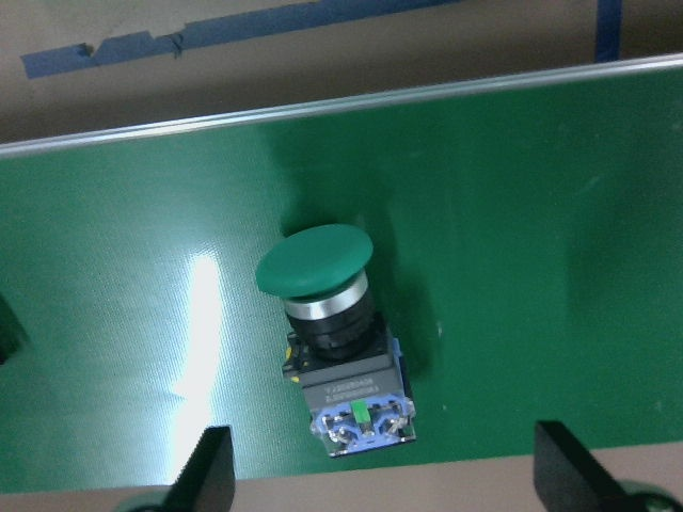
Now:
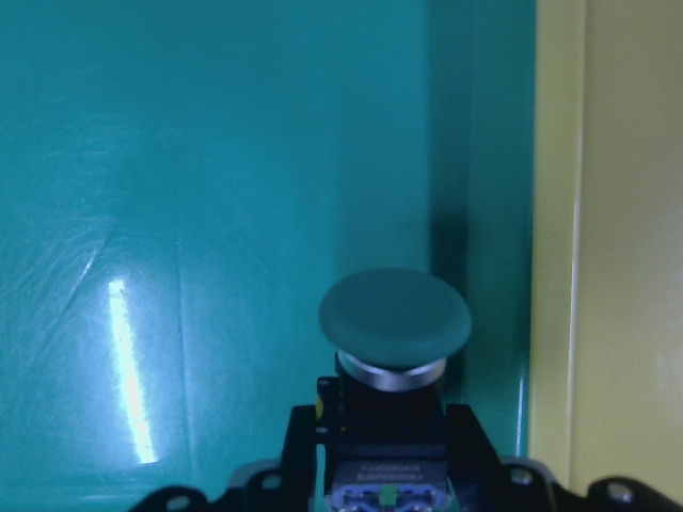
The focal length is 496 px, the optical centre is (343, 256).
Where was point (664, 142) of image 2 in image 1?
out of view
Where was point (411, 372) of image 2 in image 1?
moved
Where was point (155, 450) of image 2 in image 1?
out of view
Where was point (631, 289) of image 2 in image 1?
out of view
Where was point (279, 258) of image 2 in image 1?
out of view
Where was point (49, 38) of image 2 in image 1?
out of view
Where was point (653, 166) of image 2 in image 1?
out of view
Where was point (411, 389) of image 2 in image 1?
moved
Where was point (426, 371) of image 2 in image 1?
moved
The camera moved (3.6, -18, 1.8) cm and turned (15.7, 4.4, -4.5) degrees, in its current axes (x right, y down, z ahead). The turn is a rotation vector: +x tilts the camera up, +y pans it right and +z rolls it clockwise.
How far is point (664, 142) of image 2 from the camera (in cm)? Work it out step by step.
Match in image 1: out of view, so can't triangulate
Depth ~ 18.0 cm
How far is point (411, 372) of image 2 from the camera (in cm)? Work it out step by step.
Match in image 1: it moved, so can't triangulate
Depth ~ 12.9 cm
